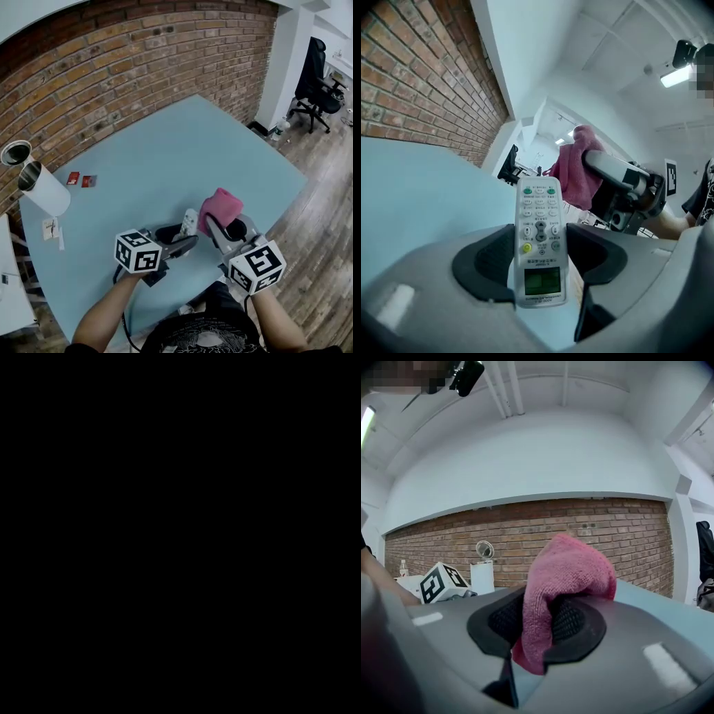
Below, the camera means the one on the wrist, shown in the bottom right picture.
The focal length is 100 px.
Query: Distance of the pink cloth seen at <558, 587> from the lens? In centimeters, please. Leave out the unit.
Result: 8.0
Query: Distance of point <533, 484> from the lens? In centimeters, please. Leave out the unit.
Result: 70.6
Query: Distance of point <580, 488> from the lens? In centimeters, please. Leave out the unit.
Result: 67.1
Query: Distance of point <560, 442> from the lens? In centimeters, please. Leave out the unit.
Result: 74.6
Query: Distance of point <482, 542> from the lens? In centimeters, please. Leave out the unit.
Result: 63.5
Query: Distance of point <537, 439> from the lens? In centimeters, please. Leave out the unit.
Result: 77.0
